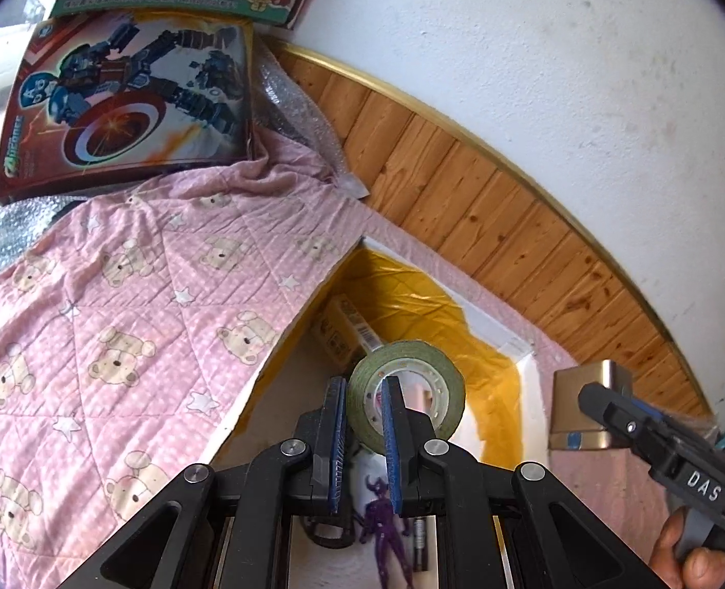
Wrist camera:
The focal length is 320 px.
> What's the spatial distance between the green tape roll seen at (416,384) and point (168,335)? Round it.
25 cm
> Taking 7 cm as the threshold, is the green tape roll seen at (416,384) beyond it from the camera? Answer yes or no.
yes
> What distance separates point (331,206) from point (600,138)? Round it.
52 cm
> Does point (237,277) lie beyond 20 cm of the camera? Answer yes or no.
yes
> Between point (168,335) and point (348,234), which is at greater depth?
point (348,234)
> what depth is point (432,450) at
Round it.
8 cm
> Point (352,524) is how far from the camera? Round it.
21 cm
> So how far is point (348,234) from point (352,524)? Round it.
41 cm
